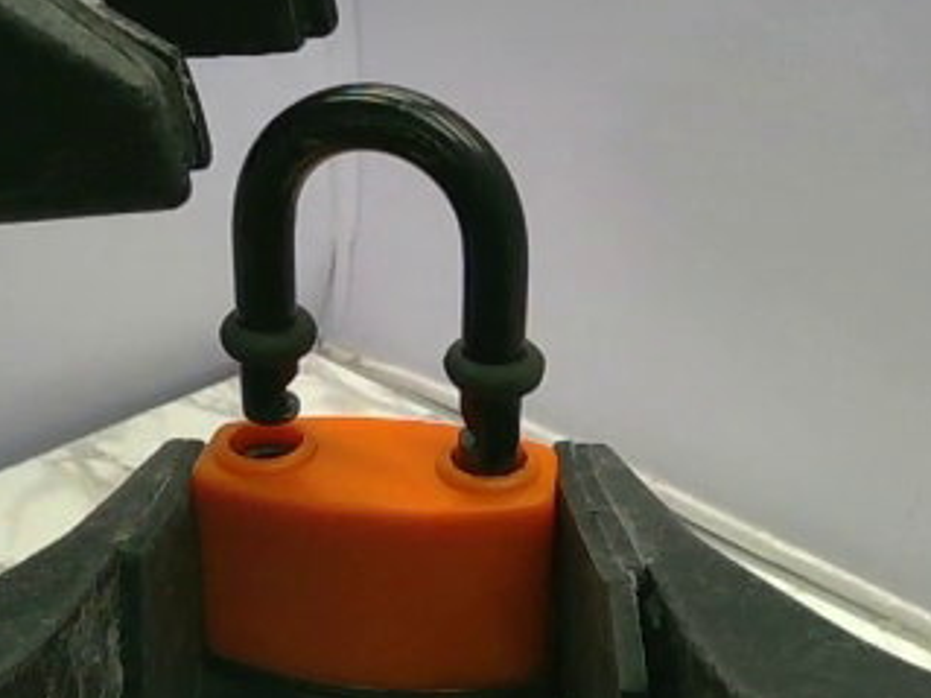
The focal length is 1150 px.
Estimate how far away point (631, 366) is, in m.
0.787
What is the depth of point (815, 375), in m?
0.700
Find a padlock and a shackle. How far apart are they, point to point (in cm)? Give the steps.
Padlock: at (372, 547), depth ~ 12.5 cm
Shackle: at (497, 366), depth ~ 12.2 cm
Difference across the image ~ 2.4 cm
Depth difference = 12.5 - 12.2 = 0.3 cm
Distance = sqrt(difference across the image**2 + depth difference**2) = sqrt(2.4**2 + 0.3**2) = 2.4 cm
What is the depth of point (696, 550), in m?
0.104
